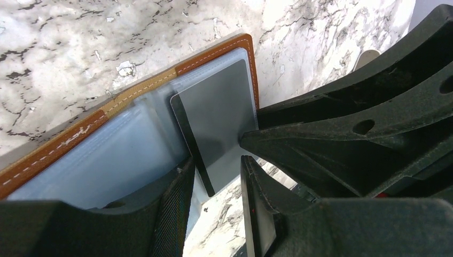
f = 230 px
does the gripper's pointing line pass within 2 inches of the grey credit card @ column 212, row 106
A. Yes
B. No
A
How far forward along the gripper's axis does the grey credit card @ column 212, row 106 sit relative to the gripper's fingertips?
18 millimeters
